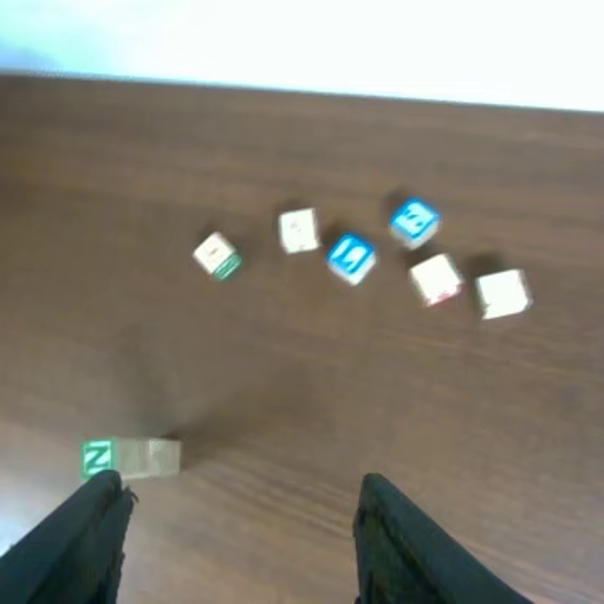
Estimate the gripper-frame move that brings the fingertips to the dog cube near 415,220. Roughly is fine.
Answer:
Move 16 cm right, 6 cm down and 40 cm forward.
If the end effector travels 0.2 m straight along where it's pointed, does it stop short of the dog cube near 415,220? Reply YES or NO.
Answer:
YES
